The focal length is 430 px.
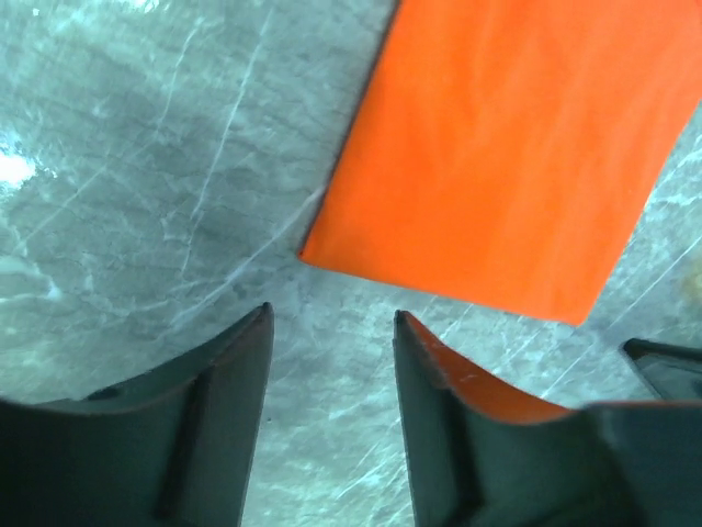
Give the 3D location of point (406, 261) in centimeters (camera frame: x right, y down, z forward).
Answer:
(2.9, -0.2, 22.0)

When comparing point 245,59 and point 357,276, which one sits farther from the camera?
point 357,276

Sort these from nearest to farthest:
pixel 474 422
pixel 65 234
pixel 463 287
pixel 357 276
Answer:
1. pixel 474 422
2. pixel 65 234
3. pixel 357 276
4. pixel 463 287

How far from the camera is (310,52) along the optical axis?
6.58 inches

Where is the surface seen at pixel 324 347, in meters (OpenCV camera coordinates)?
(-0.014, 0.043, 0.230)

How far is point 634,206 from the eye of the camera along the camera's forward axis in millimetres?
298

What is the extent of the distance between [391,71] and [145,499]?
173 mm

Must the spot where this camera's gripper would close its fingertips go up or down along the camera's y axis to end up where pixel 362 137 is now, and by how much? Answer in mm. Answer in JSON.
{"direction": "up", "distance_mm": 74}

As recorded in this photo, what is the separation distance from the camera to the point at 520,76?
0.684ft

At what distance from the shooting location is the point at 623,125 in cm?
25.8

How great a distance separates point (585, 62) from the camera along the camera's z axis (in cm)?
22.4

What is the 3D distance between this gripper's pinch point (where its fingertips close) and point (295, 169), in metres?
0.070

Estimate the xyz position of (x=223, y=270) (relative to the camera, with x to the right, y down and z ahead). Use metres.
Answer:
(-0.055, 0.002, 0.186)

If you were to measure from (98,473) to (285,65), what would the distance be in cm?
15.2

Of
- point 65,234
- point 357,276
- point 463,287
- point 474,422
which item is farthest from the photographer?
point 463,287

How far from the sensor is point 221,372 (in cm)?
9.1

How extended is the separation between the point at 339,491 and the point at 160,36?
27.6 centimetres

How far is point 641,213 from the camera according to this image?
0.306m

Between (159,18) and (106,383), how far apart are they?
14.4 cm

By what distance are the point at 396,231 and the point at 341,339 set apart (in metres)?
0.068

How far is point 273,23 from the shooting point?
0.157 metres

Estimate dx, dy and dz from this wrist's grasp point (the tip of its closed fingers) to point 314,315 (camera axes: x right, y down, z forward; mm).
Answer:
(-12, 7, 69)

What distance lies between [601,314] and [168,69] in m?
0.367

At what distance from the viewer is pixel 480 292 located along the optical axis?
25.9 centimetres

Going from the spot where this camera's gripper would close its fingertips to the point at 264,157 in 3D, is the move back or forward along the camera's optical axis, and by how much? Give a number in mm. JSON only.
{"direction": "forward", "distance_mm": 26}

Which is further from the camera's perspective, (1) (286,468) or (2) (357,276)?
(1) (286,468)
